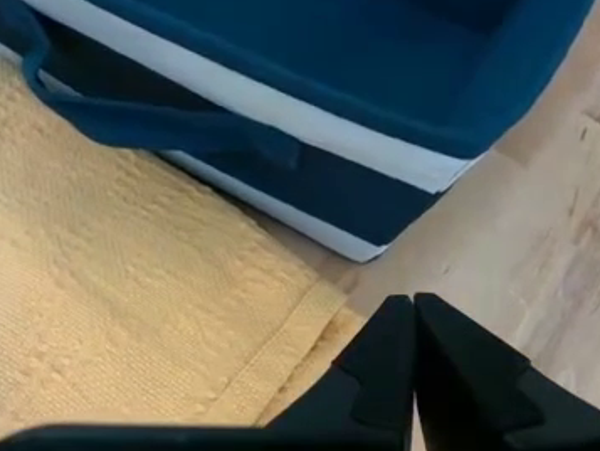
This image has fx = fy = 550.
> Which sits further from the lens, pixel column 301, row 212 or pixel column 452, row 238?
The farther one is pixel column 452, row 238.
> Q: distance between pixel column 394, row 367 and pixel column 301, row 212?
~7.8 inches
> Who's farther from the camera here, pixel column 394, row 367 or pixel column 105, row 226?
Pixel column 105, row 226 is further away.
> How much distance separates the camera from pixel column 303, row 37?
I'd say 14.7 inches.
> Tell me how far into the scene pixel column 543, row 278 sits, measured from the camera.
It's about 11.9 inches away.
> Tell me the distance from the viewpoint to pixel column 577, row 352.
11.0 inches.
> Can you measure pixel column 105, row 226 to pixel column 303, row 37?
The distance is about 8.1 inches.
